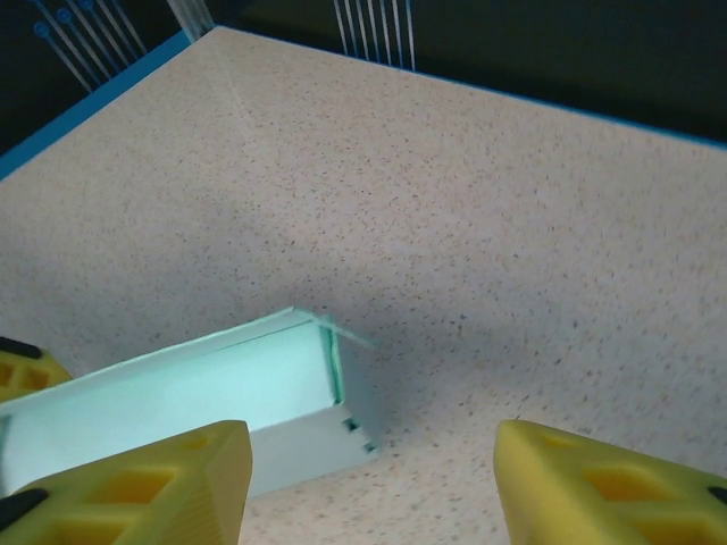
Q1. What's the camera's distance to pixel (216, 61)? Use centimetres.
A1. 64.0 centimetres

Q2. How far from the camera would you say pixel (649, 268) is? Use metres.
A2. 0.326 metres

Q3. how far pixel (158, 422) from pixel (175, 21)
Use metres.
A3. 0.777 metres

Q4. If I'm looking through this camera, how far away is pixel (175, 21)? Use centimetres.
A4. 73.6 centimetres

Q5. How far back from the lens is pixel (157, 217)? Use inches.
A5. 18.5 inches

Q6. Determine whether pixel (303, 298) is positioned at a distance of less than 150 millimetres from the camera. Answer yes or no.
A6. no

